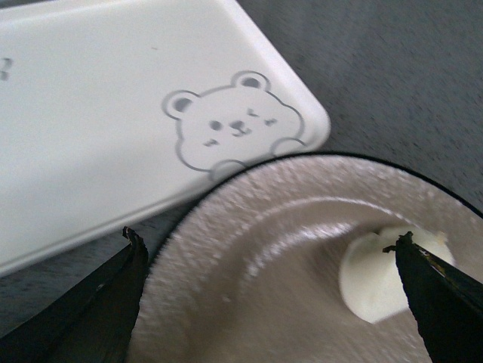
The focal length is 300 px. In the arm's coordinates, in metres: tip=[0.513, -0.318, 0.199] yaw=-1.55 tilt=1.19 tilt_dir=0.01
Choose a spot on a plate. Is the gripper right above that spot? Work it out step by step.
Plate: pixel (242, 287)
Where the gripper would land: (249, 313)
Error right in the picture ≈ -0.004 m
Error up in the picture ≈ 0.013 m
Picture right, in the arm's axes = (cos(yaw), sin(yaw)) = (cos(-1.55), sin(-1.55)) = (0.021, -1.000)
Picture up, in the arm's axes = (-sin(yaw), cos(yaw)) = (1.000, 0.021)
Move = error right × picture right + error up × picture up = -0.004 × (0.021, -1.000) + 0.013 × (1.000, 0.021) = (0.013, 0.004) m
New position = tip + move = (0.513, -0.318) + (0.013, 0.004) = (0.526, -0.314) m
Length of the move = √(0.013² + 0.004²) = 0.014 m
Lined up (within 0.02 m)? 0.014 < 0.02, so yes
